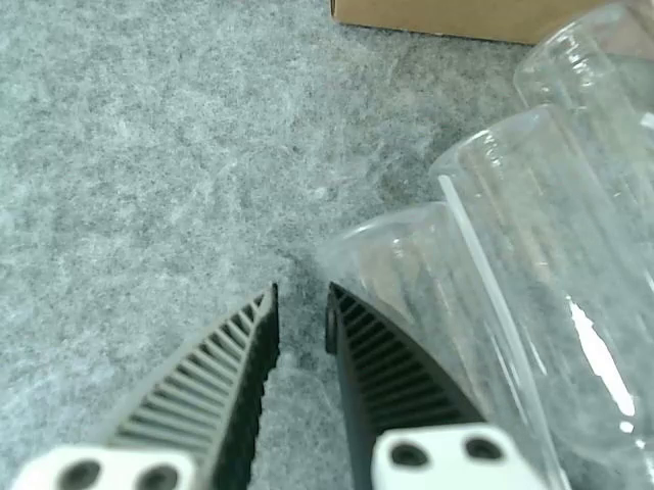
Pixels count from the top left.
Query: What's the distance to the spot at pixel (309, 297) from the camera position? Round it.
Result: 17 cm
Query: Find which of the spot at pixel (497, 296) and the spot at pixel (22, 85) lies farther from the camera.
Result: the spot at pixel (22, 85)
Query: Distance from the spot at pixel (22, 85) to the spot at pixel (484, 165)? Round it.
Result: 19 cm
